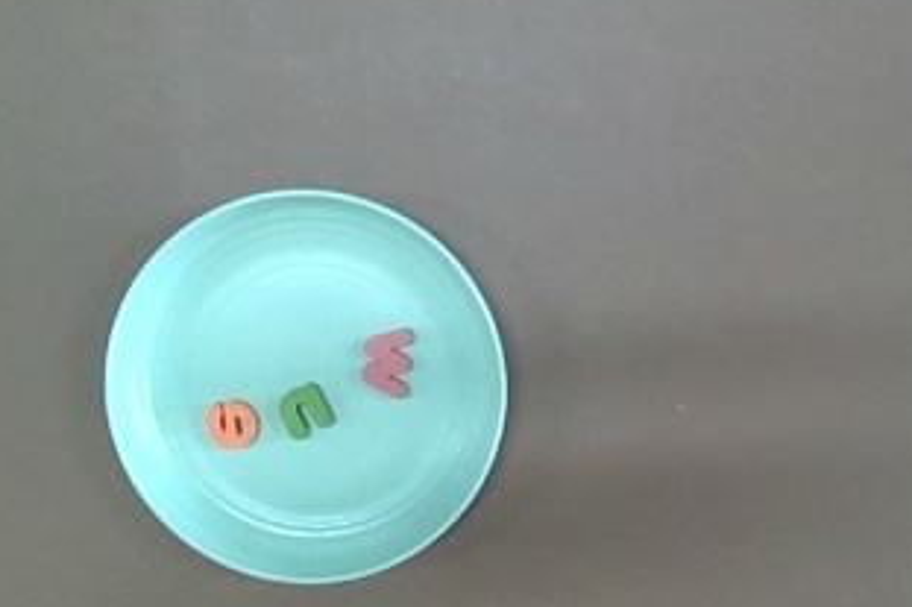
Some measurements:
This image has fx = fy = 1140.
The green plate is approximately 8 inches in width.
